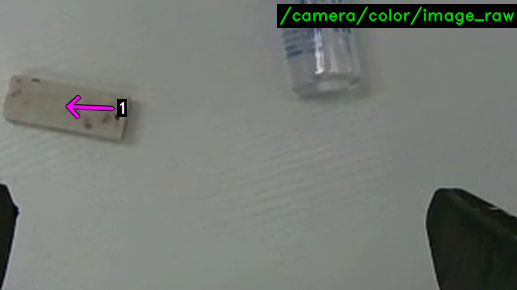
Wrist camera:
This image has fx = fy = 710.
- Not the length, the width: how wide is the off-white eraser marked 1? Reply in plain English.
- The off-white eraser marked 1: about 2.3 cm.
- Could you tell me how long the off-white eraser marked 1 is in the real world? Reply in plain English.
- I'd guess 5.5 cm.
